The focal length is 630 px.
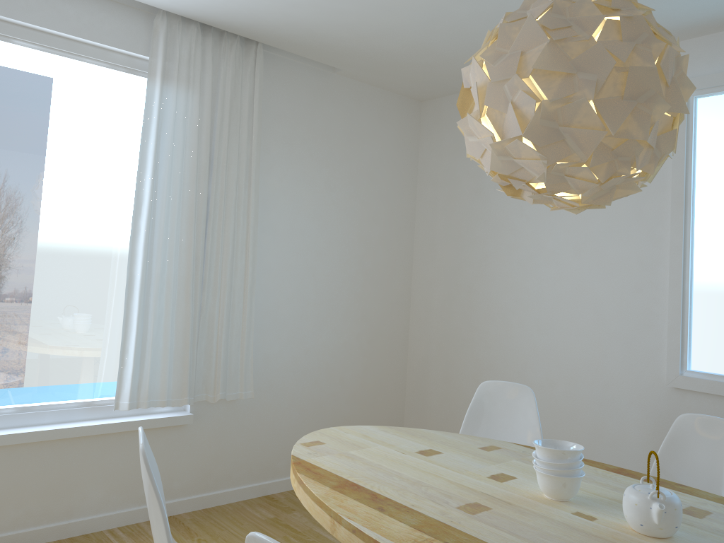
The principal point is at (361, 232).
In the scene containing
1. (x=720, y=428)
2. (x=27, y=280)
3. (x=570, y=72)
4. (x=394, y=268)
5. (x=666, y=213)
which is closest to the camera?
(x=570, y=72)

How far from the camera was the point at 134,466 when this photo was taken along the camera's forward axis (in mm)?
3284

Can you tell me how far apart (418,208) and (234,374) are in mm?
1868

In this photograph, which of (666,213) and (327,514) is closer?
(327,514)

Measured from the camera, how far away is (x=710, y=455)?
2.41m

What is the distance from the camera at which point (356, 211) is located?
4.31 metres

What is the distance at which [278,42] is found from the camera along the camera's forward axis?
3682 mm

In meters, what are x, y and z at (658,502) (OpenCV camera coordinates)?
(0.77, 0.70, 1.63)

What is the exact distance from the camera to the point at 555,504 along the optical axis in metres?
1.85

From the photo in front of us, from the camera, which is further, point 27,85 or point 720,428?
point 27,85

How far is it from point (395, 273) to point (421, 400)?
36.2 inches

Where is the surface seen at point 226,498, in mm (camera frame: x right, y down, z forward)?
(-783, 1540, 3621)

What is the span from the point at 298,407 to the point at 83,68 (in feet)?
7.66

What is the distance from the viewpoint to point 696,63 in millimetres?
3244

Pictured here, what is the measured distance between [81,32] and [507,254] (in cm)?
276

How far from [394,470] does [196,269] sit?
5.82ft

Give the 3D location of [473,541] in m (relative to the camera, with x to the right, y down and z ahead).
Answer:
(0.28, 0.76, 1.55)

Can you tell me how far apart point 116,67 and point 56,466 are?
2041mm

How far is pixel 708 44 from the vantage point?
3.21 meters

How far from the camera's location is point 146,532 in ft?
10.4

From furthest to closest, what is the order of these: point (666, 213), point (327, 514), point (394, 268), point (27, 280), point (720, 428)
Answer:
1. point (394, 268)
2. point (666, 213)
3. point (27, 280)
4. point (720, 428)
5. point (327, 514)

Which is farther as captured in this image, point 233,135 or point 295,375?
point 295,375

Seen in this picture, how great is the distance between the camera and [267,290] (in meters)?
3.83
